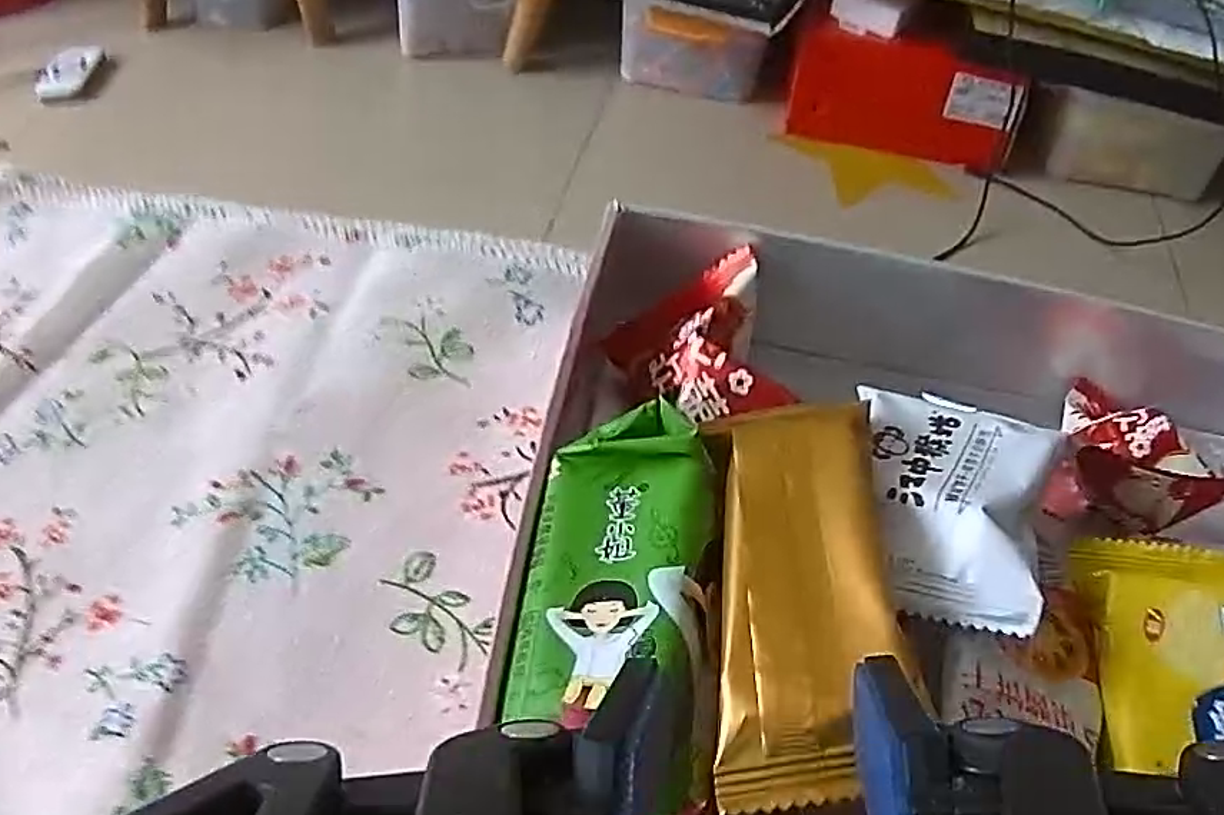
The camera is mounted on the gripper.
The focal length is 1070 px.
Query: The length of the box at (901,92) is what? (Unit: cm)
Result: ~22.7 centimetres
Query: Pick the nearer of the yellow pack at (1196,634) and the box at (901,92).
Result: The yellow pack
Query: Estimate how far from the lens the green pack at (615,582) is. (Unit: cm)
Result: ~20.7 centimetres
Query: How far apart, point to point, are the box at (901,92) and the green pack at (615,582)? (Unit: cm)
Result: ~85.7 centimetres
